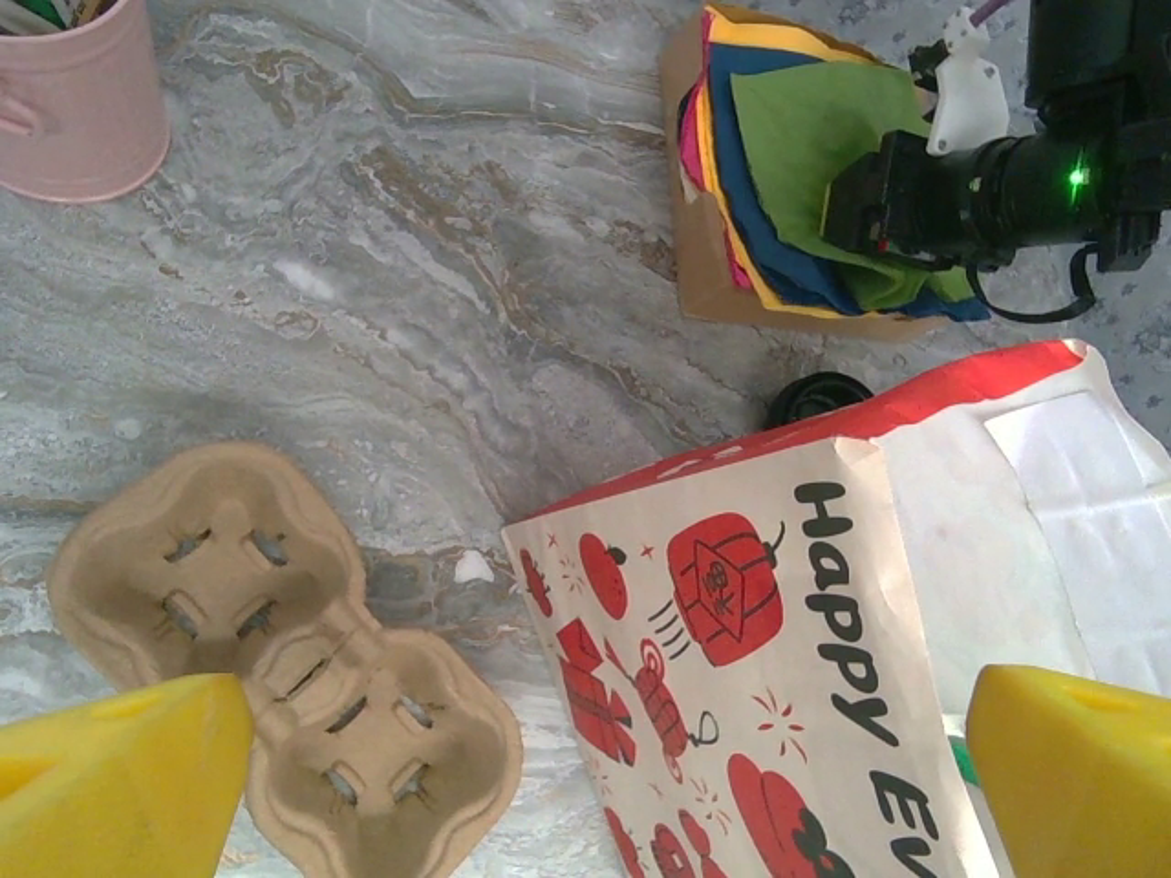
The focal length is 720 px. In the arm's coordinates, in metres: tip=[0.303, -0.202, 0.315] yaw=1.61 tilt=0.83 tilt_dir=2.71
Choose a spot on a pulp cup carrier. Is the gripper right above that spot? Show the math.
Pulp cup carrier: at (277, 661)
Spot straight below the gripper: (351, 661)
Offset right in the image ≈ -0.030 m
Offset up in the image ≈ 0.000 m
Image right, in the arm's axes = (cos(yaw), sin(yaw)) = (cos(1.61), sin(1.61)) = (-0.039, 0.999)
Image up, in the arm's axes = (-sin(yaw), cos(yaw)) = (-0.999, -0.039)
Move = offset right · image right + offset up · image up = -0.030 · (-0.039, 0.999) + 0.000 · (-0.999, -0.039) = (0.001, -0.030) m
New position = tip + move = (0.303, -0.202) + (0.001, -0.030) = (0.304, -0.232) m
Distance to move = √(0.001² + (-0.030)²) = 0.030 m
Lined up (within 0.02 m)? 0.030 ≥ 0.02, so no
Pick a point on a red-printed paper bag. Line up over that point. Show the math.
Red-printed paper bag: at (824, 622)
Spot straight below the gripper: (351, 661)
Offset right in the image ≈ 0.095 m
Offset up in the image ≈ 0.013 m
Image right, in the arm's axes = (cos(yaw), sin(yaw)) = (cos(1.61), sin(1.61)) = (-0.039, 0.999)
Image up, in the arm's axes = (-sin(yaw), cos(yaw)) = (-0.999, -0.039)
Move = offset right · image right + offset up · image up = 0.095 · (-0.039, 0.999) + 0.013 · (-0.999, -0.039) = (-0.017, 0.094) m
New position = tip + move = (0.303, -0.202) + (-0.017, 0.094) = (0.286, -0.108) m
Distance to move = √((-0.017)² + 0.094²) = 0.096 m
Lined up to begin with (within 0.02 m)? 0.096 ≥ 0.02, so no
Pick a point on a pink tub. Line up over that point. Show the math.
Pink tub: at (72, 90)
Spot straight below the gripper: (351, 661)
Offset right in the image ≈ -0.129 m
Offset up in the image ≈ 0.216 m
Image right, in the arm's axes = (cos(yaw), sin(yaw)) = (cos(1.61), sin(1.61)) = (-0.039, 0.999)
Image up, in the arm's axes = (-sin(yaw), cos(yaw)) = (-0.999, -0.039)
Move = offset right · image right + offset up · image up = -0.129 · (-0.039, 0.999) + 0.216 · (-0.999, -0.039) = (-0.211, -0.137) m
New position = tip + move = (0.303, -0.202) + (-0.211, -0.137) = (0.092, -0.339) m
Distance to move = √((-0.211)² + (-0.137)²) = 0.252 m
Lined up to begin with (within 0.02 m)? 0.252 ≥ 0.02, so no
